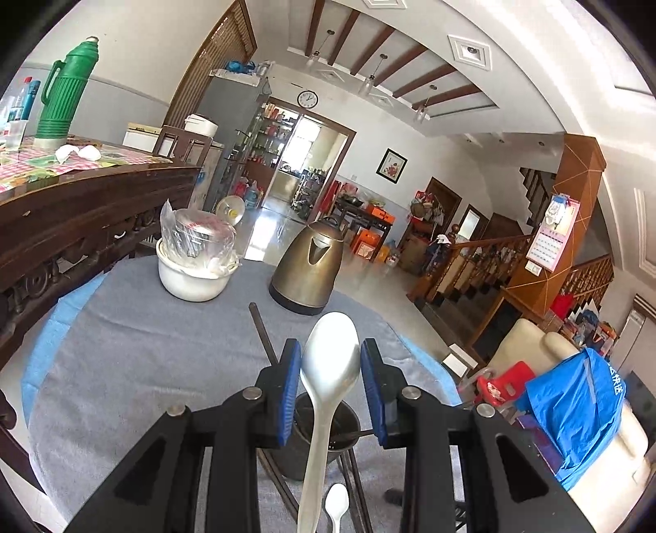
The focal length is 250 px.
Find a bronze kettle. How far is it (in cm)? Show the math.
Pixel: (310, 267)
Endpoints: (291, 310), (327, 218)
Size in the image = √((327 - 291)² + (310 - 218)²) = 99 px
True size ≈ 24.0 cm
Depth = focal length · true size / size in the image = 250 · 24.0 / 99 = 60.6 cm
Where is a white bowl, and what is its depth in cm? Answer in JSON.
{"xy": [192, 279], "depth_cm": 41.9}
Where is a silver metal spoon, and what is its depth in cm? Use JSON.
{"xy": [328, 369], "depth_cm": 11.8}
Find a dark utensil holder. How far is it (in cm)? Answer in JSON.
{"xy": [290, 460], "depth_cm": 22.7}
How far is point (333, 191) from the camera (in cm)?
439.0
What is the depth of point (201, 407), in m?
0.274
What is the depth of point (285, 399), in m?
0.082
